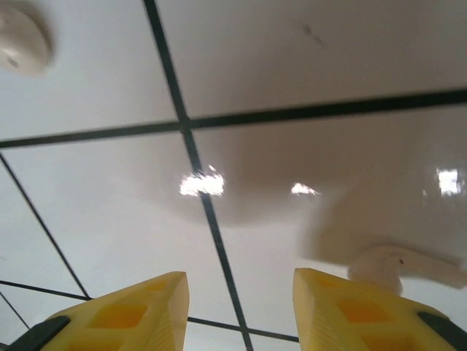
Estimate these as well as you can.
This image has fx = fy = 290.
How far must you still advance to be level with the tile at (104, 80)?
a: 2.8 cm
b: 1.7 cm
a
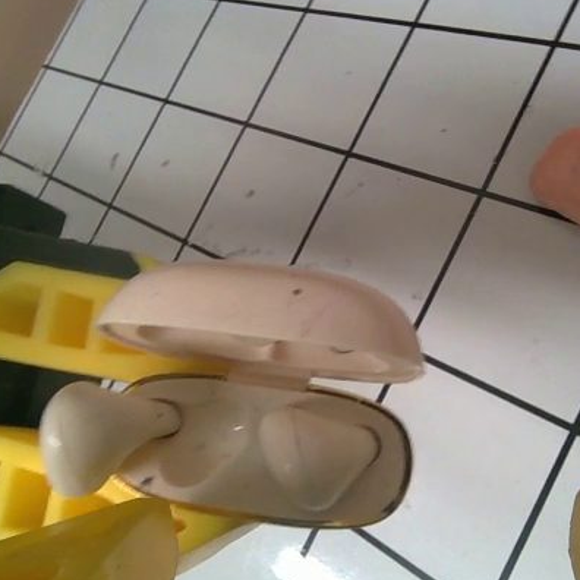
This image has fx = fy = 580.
How far must you still advance to be level with the tile at (443, 114)?
a: 14.3 cm
b: 30.9 cm
b
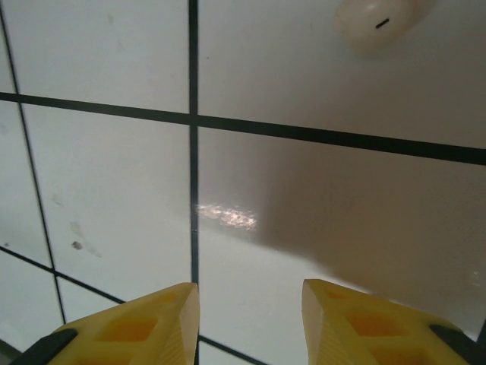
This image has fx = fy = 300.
How far must you still advance to be level with the tile at (107, 52)?
a: 5.5 cm
b: 3.1 cm
a
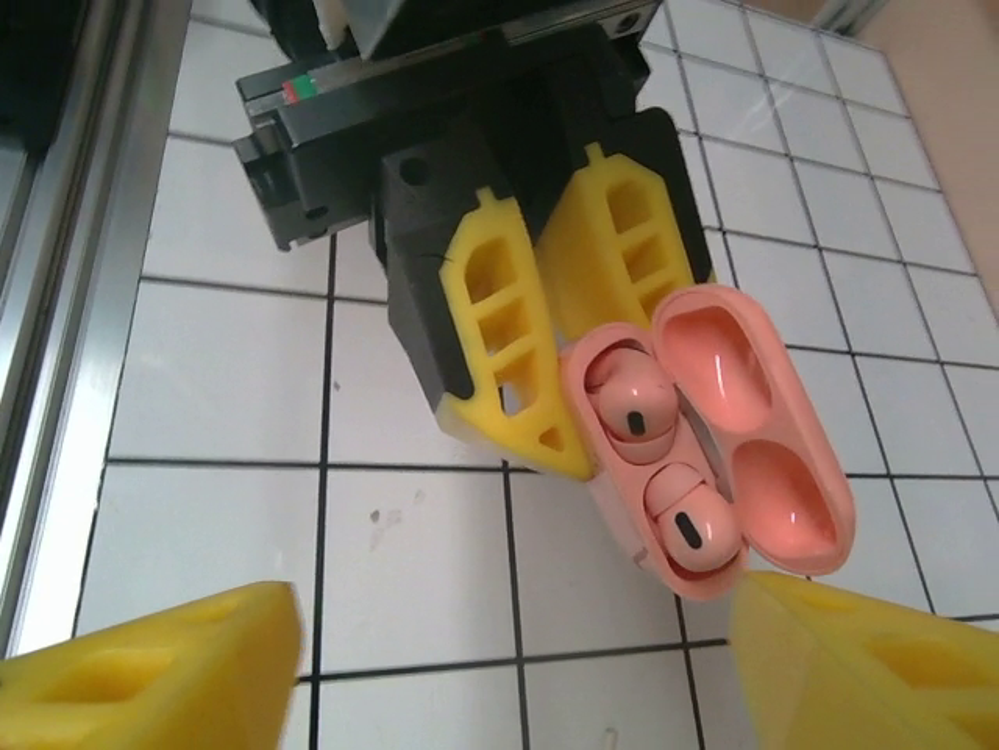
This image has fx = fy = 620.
How far must you still advance to be level with the tile at (223, 366)?
a: 13.7 cm
b: 35.7 cm
c: 57.6 cm
d: 22.1 cm
d
